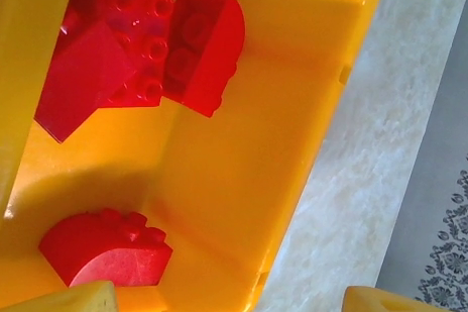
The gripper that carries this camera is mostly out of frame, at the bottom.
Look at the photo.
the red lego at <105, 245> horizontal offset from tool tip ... 2 inches to the left
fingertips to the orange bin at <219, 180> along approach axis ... 3 inches
